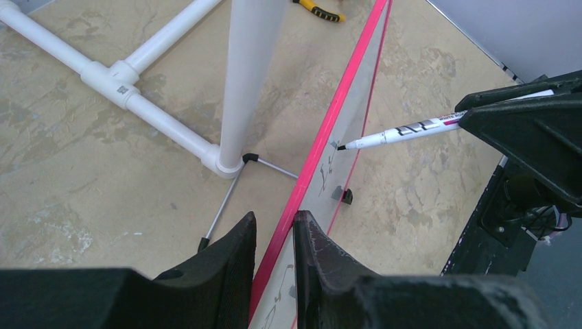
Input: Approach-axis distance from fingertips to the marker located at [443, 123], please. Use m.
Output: 0.061 m
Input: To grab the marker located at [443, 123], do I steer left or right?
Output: Right
